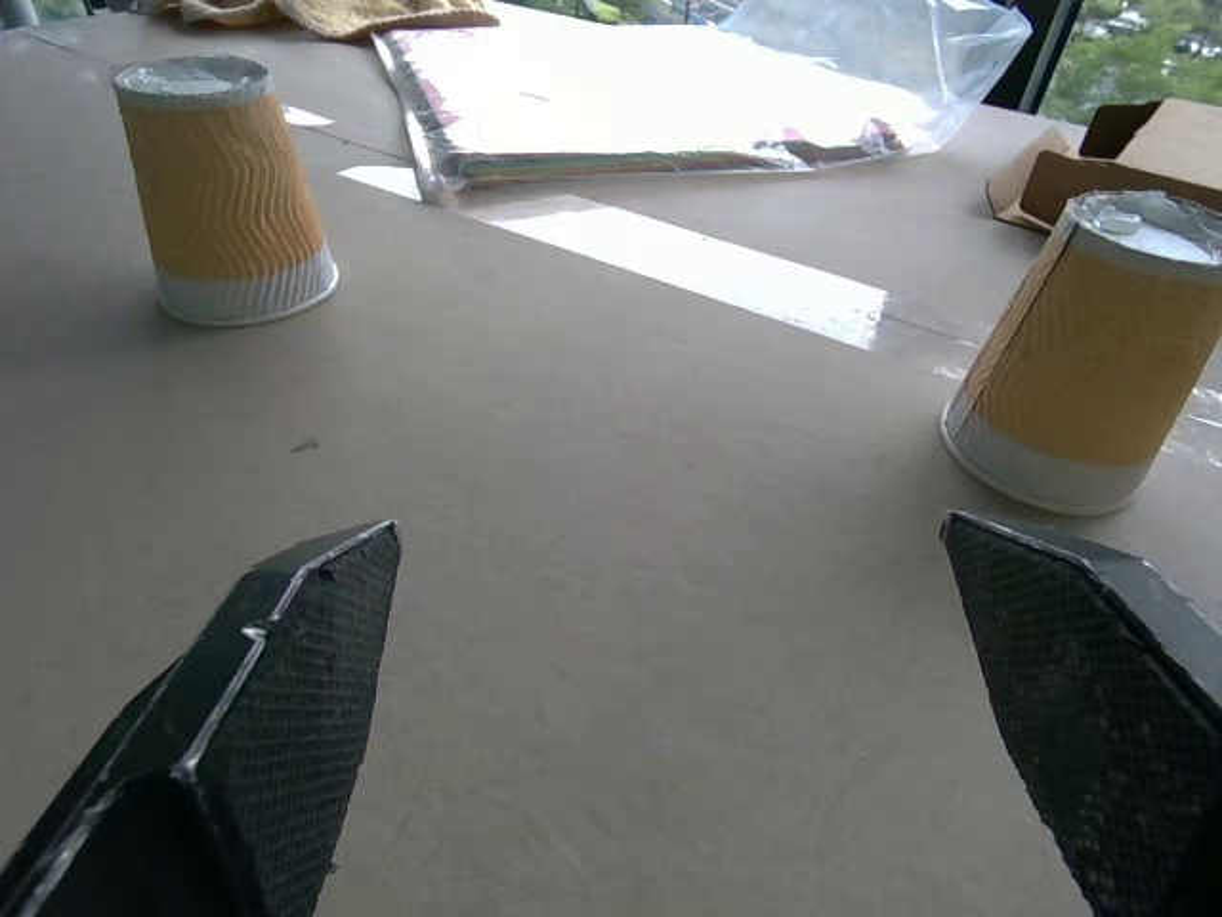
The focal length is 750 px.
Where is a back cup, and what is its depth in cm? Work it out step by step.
Pixel: (1093, 354)
Edge pixels: (1012, 499), (1187, 201)
Span in the image = sqrt((1187 - 1012)^2 + (499 - 201)^2) = 346 px
Real span: about 10.2 cm
Depth = focal length * real span / span in the image = 750 * 10.2 / 346 = 22.1 cm
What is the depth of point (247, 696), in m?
0.06
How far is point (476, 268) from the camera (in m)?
0.35
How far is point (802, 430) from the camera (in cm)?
26.6
